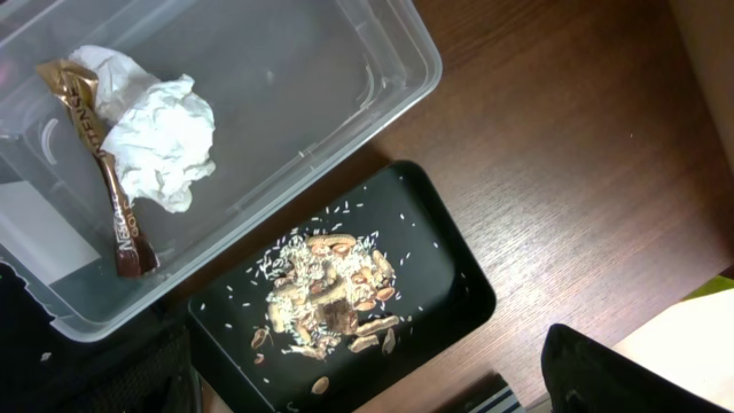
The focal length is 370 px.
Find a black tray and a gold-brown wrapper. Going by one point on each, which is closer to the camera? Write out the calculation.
Black tray: pixel (442, 285), depth ≈ 39.7 cm
Gold-brown wrapper: pixel (70, 79), depth ≈ 26.8 cm
Comparison: 26.8 < 39.7
Closer: gold-brown wrapper
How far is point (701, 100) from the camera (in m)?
0.419
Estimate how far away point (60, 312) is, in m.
0.246
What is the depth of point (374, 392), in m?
0.384
